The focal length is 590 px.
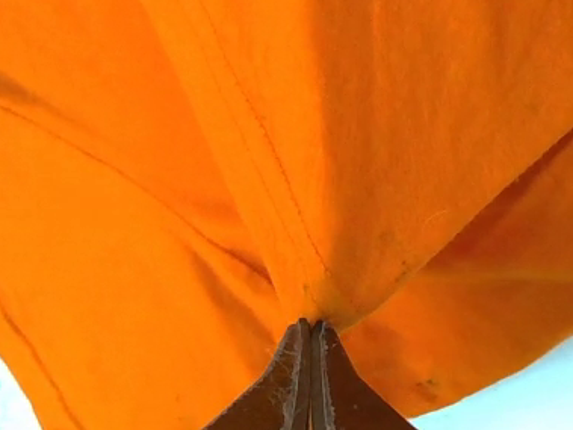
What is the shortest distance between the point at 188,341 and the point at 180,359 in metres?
0.011

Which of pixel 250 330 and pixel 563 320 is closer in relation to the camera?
pixel 563 320

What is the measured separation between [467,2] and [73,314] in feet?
0.629

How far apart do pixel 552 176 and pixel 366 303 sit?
0.201 feet

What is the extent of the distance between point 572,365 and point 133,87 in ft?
0.555

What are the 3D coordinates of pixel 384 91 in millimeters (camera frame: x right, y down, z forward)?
(27, -33, 160)

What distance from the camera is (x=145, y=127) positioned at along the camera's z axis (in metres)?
0.202

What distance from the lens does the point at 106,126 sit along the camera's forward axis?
8.14 inches

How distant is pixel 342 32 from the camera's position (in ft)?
0.520

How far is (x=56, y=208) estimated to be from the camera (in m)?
0.229

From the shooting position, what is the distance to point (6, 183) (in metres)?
0.233

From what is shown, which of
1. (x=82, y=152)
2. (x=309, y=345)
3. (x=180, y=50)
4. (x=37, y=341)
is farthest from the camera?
(x=37, y=341)

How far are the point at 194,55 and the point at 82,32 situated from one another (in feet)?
0.135

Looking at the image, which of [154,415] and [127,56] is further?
[154,415]

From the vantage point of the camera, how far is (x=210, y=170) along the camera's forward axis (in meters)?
0.198

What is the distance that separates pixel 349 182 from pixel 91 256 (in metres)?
0.118

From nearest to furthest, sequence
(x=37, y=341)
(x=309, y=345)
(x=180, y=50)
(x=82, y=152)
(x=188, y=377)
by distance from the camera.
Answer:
(x=309, y=345) < (x=180, y=50) < (x=82, y=152) < (x=188, y=377) < (x=37, y=341)

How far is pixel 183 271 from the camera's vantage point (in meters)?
0.217

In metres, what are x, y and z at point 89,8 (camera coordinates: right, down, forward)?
(-0.061, -0.064, 0.193)

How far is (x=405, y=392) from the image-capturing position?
19.8 centimetres

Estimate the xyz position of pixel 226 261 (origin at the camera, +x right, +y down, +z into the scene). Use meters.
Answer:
(-0.021, 0.016, 0.207)

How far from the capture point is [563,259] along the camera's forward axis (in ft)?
0.517
